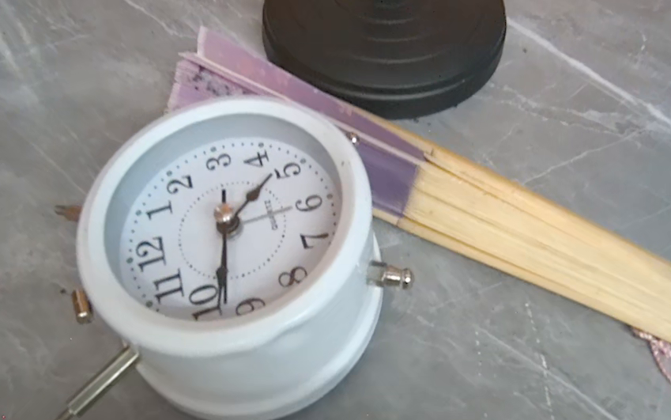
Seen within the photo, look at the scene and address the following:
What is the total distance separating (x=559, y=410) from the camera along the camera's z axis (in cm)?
16.1

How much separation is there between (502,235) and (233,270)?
93mm

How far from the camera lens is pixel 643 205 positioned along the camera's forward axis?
204mm

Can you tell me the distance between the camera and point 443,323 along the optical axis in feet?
0.58

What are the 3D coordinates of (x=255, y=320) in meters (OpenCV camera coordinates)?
(-0.019, 0.025, 0.125)

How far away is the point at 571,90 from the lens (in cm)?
24.0

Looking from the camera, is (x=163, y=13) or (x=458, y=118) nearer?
(x=458, y=118)

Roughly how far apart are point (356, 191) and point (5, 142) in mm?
164

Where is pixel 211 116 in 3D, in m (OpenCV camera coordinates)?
(-0.038, -0.026, 0.164)

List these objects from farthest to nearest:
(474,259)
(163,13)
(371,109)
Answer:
(163,13)
(371,109)
(474,259)

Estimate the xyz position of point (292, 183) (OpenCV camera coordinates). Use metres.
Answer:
(-0.013, -0.007, 0.156)

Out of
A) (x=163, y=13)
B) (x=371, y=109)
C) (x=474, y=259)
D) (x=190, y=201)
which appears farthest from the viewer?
(x=163, y=13)

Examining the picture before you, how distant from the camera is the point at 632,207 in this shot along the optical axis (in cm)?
20.4

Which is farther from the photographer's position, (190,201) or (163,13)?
(163,13)

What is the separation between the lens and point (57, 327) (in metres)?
0.17

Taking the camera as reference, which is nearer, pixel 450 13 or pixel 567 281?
pixel 567 281

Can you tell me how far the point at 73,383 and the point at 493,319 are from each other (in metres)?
0.14

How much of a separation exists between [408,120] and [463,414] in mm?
117

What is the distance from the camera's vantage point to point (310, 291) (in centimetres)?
12.8

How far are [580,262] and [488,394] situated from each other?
50mm

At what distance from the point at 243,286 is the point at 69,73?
16.3 centimetres

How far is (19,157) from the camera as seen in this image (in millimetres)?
216

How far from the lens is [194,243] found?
0.488ft
